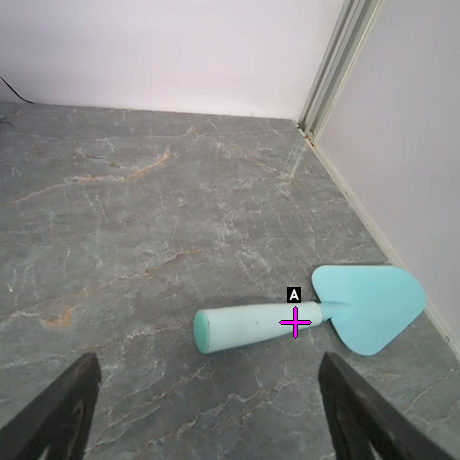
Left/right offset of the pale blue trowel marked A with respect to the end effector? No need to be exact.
Roughly 65 millimetres to the right.

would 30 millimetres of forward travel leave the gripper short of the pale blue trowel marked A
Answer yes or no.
Yes.

